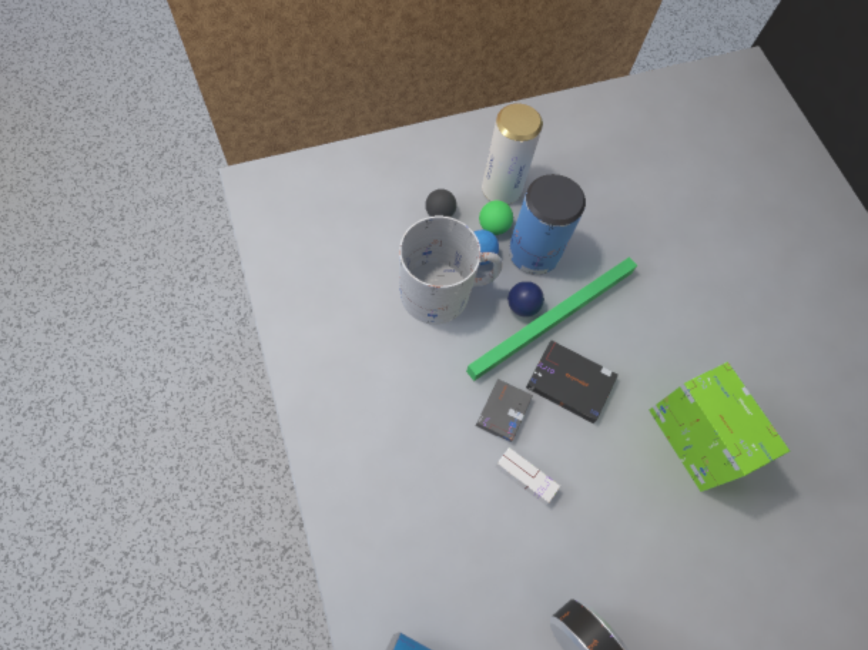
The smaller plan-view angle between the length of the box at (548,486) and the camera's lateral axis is 37°.
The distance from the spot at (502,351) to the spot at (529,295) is 7 cm.
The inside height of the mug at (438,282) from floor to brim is 10 cm.
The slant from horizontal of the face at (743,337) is 0°.
